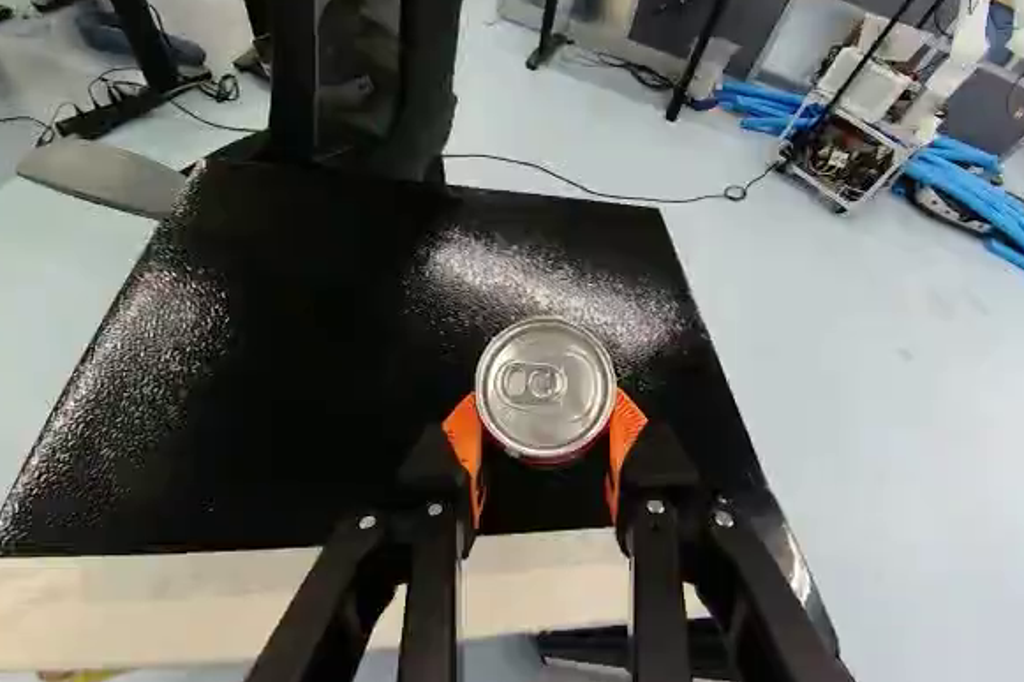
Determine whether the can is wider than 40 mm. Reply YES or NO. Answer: YES.
